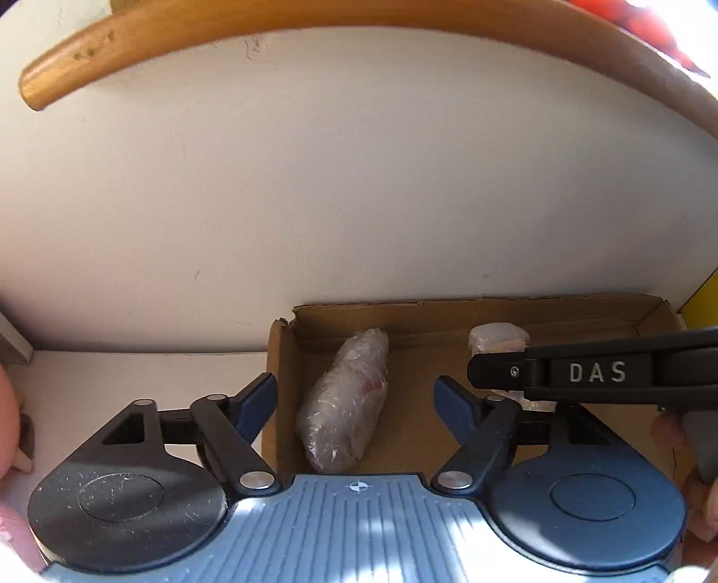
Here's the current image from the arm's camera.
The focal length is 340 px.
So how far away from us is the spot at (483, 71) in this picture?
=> Approximately 4.6 inches
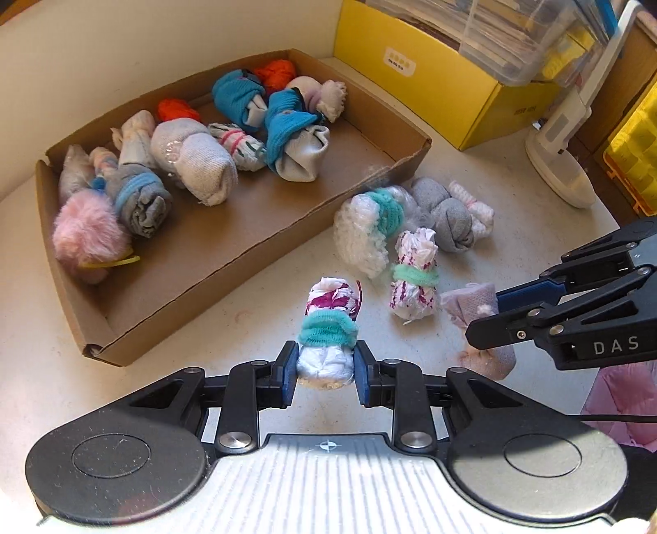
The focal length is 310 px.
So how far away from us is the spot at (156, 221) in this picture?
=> Approximately 8.1 inches
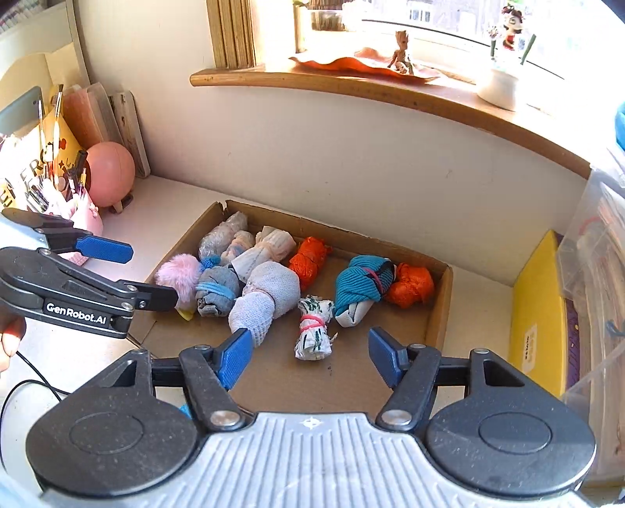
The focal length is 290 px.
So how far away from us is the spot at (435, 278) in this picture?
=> Approximately 12.6 inches
